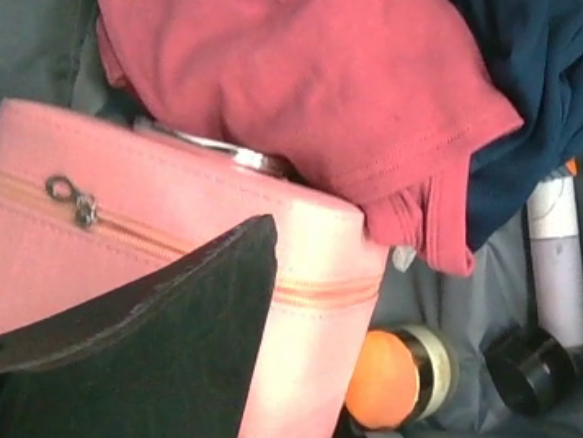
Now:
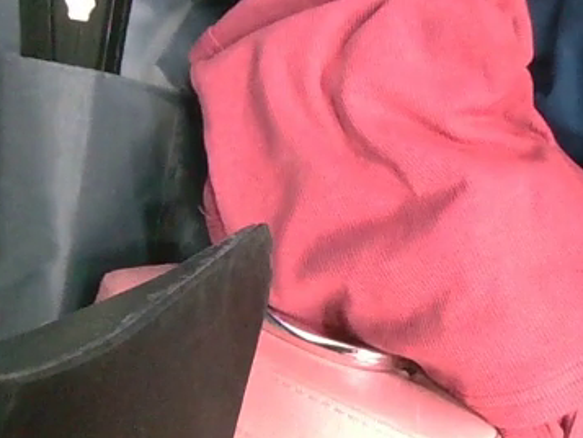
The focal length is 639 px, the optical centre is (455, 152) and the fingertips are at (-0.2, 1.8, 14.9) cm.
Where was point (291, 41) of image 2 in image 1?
out of view
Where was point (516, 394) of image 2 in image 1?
[371, 166]
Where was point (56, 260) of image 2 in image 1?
out of view
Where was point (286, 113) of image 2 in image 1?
out of view
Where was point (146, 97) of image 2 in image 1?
out of view
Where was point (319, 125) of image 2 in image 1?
out of view
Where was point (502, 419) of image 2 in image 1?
[361, 193]
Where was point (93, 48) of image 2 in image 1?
out of view
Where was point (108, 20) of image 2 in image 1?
out of view
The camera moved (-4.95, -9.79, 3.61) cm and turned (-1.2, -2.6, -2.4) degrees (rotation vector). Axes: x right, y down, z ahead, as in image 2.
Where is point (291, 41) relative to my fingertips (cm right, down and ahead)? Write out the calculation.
Same point in image 1: out of view, so can't triangulate
Estimated depth ≈ 27.9 cm
Right of the camera = (x − centre x) × depth ÷ focal length = (291 − 455) × 27.9 ÷ 639 = -7.2 cm
Down from the camera = (y − centre y) × depth ÷ focal length = (41 − 152) × 27.9 ÷ 639 = -4.8 cm
Offset = (right, down, depth) − fingertips = (-7.2, -4.8, 27.9) − (-0.2, 1.8, 14.9) = (-7.0, -6.6, 13.0) cm
Between the fingers? no
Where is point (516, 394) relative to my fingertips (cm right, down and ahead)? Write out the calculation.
Same point in image 1: (371, 166)
Lens distortion: small
Without the rotation = (371, 166) rotated by (1.2, 2.6, 2.4) degrees = (400, 150)
Shift in y = 150 − 394 = -244 px
Pixels from centre = 150 − 152 = -2 px
Depth = (focal length × move down − pixels from centre × move ahead) ÷ shift = (639 × (-9.79) − (-2) × 3.61) ÷ (-244) = (-6255.81 − (-7.22)) ÷ (-244) = -6248.59 ÷ (-244) = 25.6 cm
Right of the camera = (x − centre x) × depth ÷ focal length = (516 − 455) × 25.6 ÷ 639 = 2.4 cm
Down from the camera = (y − centre y) × depth ÷ focal length = (394 − 152) × 25.6 ÷ 639 = 9.7 cm
Offset = (right, down, depth) − fingertips = (2.4, 9.7, 25.6) − (-0.2, 1.8, 14.9) = (2.6, 7.9, 10.7) cm
Between the fingers? no
